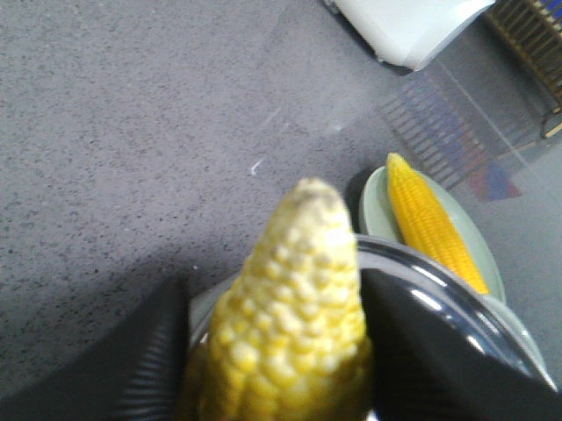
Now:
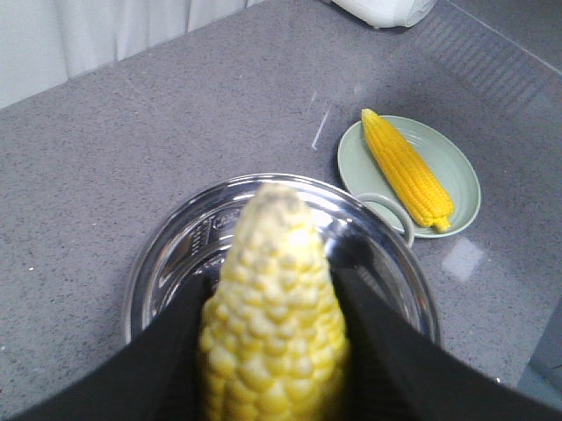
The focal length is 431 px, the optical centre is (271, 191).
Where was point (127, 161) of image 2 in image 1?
[50, 138]
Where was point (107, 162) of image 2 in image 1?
[10, 130]
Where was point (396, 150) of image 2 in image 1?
[434, 218]
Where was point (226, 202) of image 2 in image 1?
hidden
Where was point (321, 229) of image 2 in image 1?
hidden
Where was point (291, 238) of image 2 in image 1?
moved
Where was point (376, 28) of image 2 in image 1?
[379, 60]
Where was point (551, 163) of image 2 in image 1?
[535, 262]
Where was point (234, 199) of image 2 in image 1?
hidden
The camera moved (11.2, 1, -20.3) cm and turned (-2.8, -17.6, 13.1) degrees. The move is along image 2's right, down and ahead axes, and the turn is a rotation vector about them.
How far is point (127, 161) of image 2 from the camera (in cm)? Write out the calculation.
In image 1: (50, 138)
Lens distortion: small
Without the rotation = (50, 138) rotated by (2.8, 17.6, -13.1) degrees = (189, 155)
Parallax in x = 189 - 127 = 62 px
Pixels from centre = 189 - 271 = -82 px
Depth = (focal length × move right - pixels from centre × move ahead) / parallax = (431 × 11.2 - (-82) × (-20.3)) / 62 = (4827.2 - 1664.6) / 62 = 3162.6 / 62 = 51.0 cm
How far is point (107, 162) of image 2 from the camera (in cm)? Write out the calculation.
In image 1: (10, 130)
Lens distortion: small
Without the rotation = (10, 130) rotated by (2.8, 17.6, -13.1) degrees = (157, 157)
Parallax in x = 157 - 107 = 50 px
Pixels from centre = 157 - 271 = -114 px
Depth = (focal length × move right - pixels from centre × move ahead) / parallax = (431 × 11.2 - (-114) × (-20.3)) / 50 = (4827.2 - 2314.2) / 50 = 2513 / 50 = 50.3 cm
